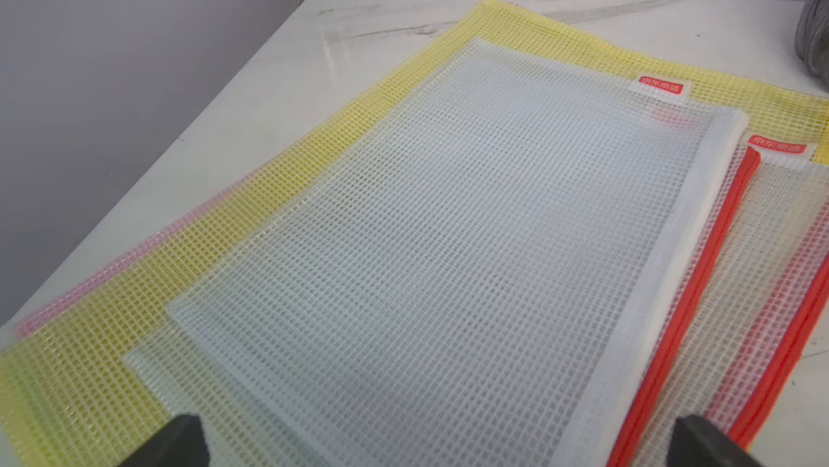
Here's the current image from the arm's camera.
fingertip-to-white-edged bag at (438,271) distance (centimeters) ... 11.7
